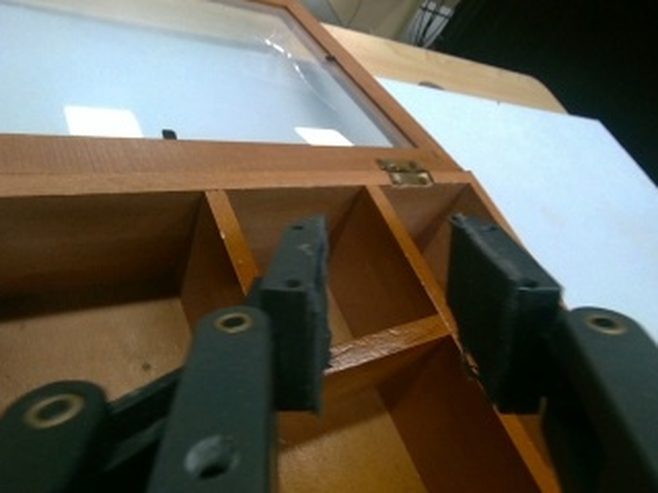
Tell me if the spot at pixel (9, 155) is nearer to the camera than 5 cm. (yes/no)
no

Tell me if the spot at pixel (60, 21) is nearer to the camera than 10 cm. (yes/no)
no

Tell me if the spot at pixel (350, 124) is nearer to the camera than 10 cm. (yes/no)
no

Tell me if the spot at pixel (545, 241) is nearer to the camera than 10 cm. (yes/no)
no

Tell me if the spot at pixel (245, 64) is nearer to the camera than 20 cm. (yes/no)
no

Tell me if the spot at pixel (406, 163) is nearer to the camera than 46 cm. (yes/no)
yes

